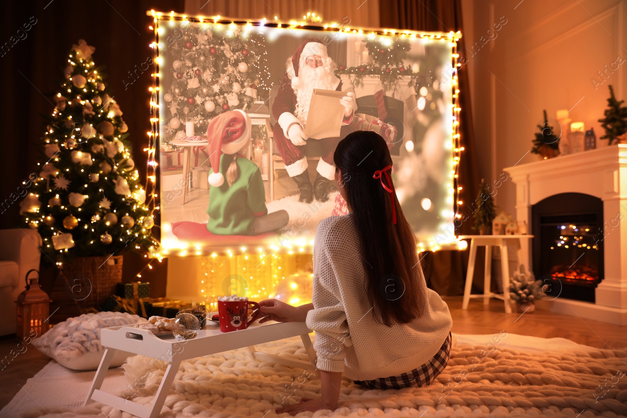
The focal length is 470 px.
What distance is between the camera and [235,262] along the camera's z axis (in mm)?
4027

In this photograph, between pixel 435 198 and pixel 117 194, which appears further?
pixel 435 198

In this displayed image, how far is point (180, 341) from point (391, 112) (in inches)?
115

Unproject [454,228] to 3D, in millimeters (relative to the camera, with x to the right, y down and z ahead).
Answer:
(1178, 161, 3936)

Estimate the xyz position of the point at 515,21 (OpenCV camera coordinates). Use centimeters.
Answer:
(189, -176, 440)

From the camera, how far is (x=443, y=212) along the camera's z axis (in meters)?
3.91

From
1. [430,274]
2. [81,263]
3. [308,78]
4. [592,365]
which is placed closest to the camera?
[592,365]

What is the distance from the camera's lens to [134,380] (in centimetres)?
178

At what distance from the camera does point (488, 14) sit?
4766 mm

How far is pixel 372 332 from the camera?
1.44 m

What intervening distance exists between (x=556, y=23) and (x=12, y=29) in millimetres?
4470

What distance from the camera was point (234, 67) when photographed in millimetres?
3523

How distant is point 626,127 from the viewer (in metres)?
3.05

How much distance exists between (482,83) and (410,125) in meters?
1.59

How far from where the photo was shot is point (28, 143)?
386cm

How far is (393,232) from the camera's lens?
55.9 inches

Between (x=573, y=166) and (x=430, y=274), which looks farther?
(x=430, y=274)

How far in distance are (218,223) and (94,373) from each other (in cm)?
159

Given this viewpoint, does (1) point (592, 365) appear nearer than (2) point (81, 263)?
Yes

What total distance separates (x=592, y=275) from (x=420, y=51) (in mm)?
2165

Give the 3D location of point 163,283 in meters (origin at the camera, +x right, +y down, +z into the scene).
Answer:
(-1.29, 0.64, 4.07)

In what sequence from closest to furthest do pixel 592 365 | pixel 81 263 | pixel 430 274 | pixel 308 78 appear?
1. pixel 592 365
2. pixel 81 263
3. pixel 308 78
4. pixel 430 274

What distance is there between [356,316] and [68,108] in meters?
2.71
